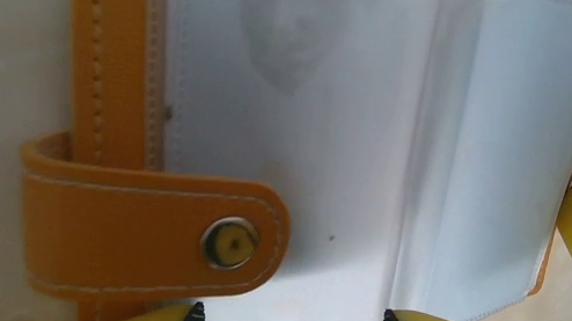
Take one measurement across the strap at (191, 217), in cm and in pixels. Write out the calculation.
True size ≈ 3.9 cm
Edges: (24, 217), (287, 217)
Apparent size = 287 - 24 = 263 px
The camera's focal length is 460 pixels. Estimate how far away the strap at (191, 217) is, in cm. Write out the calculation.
Depth = focal length · true size / apparent size = 460 · 3.9 / 263 = 6.8 cm
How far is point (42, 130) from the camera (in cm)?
7.7
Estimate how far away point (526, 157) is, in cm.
12.7
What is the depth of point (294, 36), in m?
0.086
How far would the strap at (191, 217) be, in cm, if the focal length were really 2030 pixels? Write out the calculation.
Depth = focal length · true size / apparent size = 2030 · 3.9 / 263 = 30.1 cm
